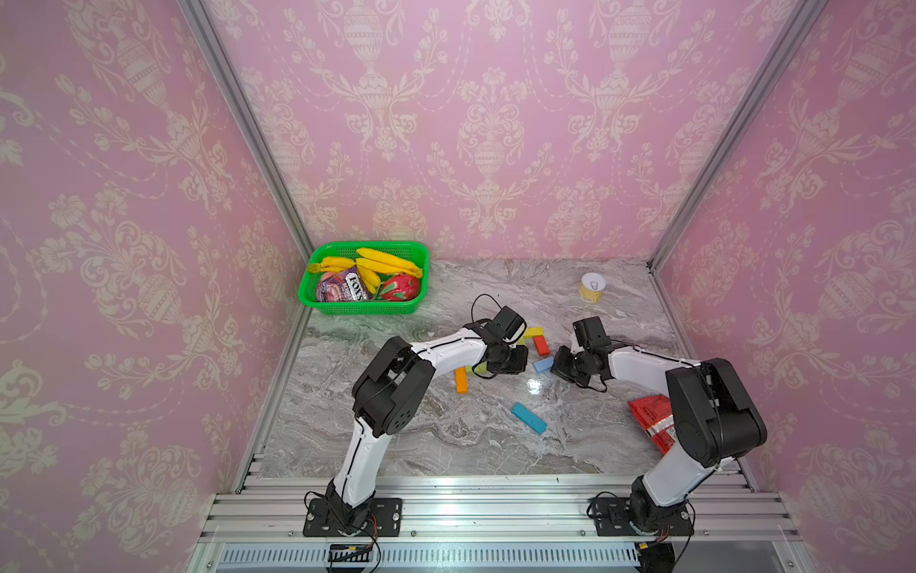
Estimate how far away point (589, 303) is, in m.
1.127
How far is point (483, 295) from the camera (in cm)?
82.4
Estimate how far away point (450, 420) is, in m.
0.892
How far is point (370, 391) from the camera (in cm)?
55.1
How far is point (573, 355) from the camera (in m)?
0.869
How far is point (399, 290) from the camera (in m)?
1.059
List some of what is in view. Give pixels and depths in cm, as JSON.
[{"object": "purple snack packet", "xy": [348, 286], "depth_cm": 107.5}, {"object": "green plastic basket", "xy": [308, 288], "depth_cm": 107.2}, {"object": "lower yellow banana", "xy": [371, 281], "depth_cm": 111.3}, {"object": "red dragon fruit", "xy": [398, 287], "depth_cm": 105.2}, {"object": "yellow white can", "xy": [592, 284], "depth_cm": 109.9}]
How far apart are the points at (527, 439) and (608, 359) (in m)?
0.306
